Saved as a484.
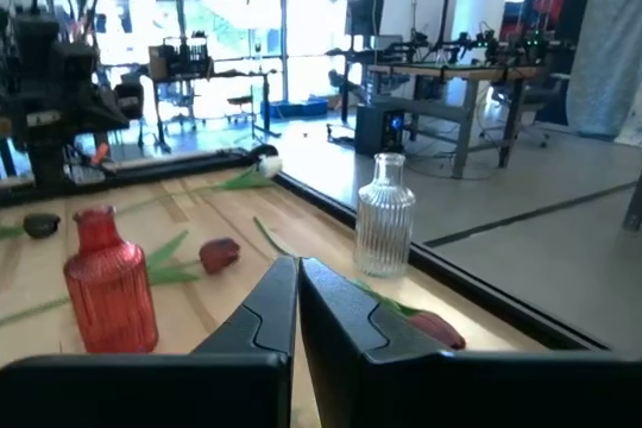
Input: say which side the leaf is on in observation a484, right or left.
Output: left
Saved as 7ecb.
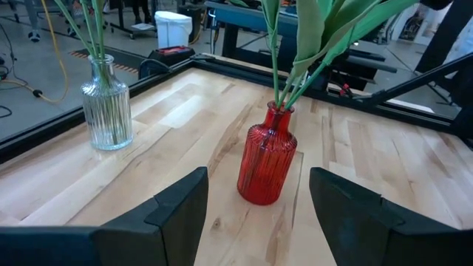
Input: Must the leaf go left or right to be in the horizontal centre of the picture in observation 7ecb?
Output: left
